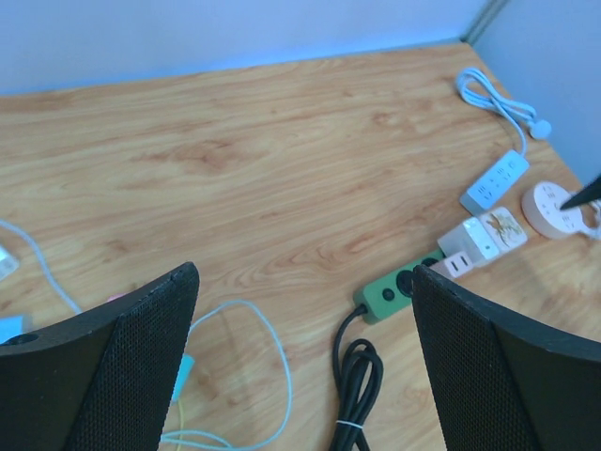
> Out of the spot at pixel (193, 216) and the spot at pixel (244, 30), which is closer in?
spot at pixel (193, 216)
> In this image, which is closer: the spot at pixel (452, 41) or the spot at pixel (362, 229)?
spot at pixel (362, 229)
> depth check: the spot at pixel (363, 100) beyond the spot at pixel (120, 239)? Yes or no?
Yes.
> Does the gap between the lens and the spot at pixel (412, 152) exceed 800 millimeters? Yes or no?
No.
> Judging from the image, how far is the spot at pixel (244, 30) from the spot at pixel (452, 41)? Answer in mm. Just the number.
544
> How far does the spot at pixel (412, 152) sit from the spot at pixel (120, 239)? Answer in mm. Just the number.
462
